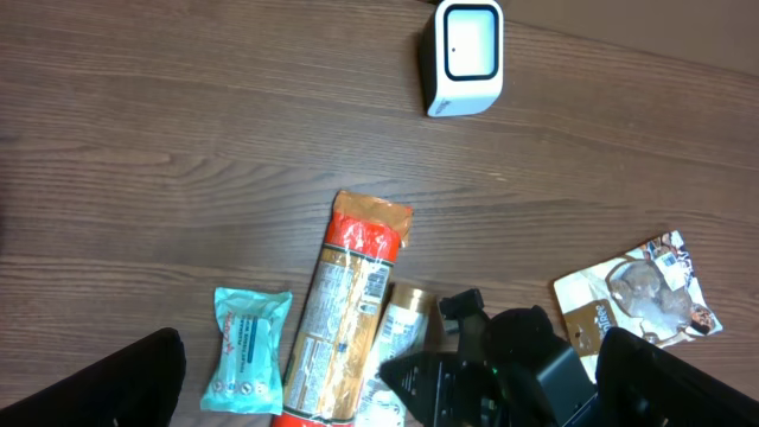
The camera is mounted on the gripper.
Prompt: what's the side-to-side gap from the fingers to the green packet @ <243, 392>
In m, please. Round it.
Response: 0.02 metres to the left.

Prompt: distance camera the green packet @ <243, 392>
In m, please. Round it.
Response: 0.06 metres.

